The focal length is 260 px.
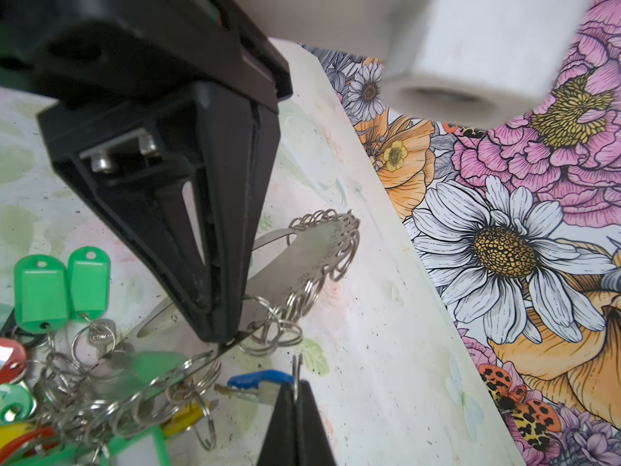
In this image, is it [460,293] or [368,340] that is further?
[460,293]

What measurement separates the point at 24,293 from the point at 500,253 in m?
0.65

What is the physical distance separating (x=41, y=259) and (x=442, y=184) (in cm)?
63.1

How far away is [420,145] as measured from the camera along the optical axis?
61.0 cm

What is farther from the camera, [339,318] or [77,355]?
[339,318]

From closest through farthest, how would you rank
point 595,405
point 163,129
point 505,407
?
point 163,129
point 595,405
point 505,407

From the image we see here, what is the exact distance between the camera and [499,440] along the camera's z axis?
1.482 ft

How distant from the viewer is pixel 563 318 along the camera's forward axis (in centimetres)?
47.3

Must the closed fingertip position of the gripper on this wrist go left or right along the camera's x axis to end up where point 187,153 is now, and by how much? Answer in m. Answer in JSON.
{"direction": "left", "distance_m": 0.026}

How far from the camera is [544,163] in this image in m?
0.48

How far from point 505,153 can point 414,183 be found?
0.17 m

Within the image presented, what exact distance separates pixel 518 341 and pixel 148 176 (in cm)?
65.2

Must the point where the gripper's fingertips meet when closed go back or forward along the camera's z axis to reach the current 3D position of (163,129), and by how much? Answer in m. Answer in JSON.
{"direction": "back", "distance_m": 0.024}

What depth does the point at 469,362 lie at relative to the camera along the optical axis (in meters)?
0.51

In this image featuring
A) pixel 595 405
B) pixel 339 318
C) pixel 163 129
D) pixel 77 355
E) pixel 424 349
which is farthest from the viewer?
pixel 595 405

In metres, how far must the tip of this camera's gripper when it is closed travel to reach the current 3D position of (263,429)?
0.14

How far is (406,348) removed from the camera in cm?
38.3

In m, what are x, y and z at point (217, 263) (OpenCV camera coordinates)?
(-0.031, 0.010, 0.085)

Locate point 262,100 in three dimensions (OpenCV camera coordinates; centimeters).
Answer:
(-1.6, -4.1, 8.8)

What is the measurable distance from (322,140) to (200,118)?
467 millimetres

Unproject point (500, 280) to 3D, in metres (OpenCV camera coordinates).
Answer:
(0.365, 0.087, 0.526)

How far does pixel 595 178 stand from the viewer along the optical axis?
446mm

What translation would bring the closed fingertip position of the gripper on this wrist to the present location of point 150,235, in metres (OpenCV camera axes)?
(-0.052, -0.054, 0.000)

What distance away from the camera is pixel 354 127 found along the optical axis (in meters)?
0.71

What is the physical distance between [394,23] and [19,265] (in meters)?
0.21

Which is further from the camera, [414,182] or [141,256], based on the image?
[414,182]

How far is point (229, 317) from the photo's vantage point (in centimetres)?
9.2
